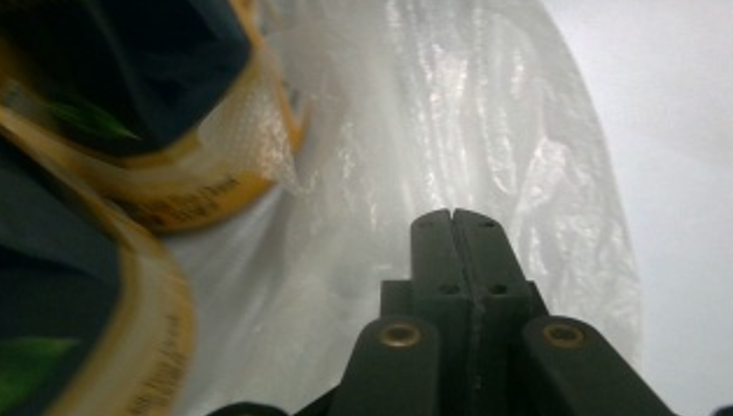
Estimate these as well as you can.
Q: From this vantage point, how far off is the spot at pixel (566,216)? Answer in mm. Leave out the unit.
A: 104
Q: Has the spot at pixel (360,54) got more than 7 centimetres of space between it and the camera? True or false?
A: True
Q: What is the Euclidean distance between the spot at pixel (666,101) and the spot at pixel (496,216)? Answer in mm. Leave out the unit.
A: 74
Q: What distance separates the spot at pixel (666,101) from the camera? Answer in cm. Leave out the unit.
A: 13.8
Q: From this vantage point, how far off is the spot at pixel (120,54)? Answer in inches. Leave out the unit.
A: 3.2
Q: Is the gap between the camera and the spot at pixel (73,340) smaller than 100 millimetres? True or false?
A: True
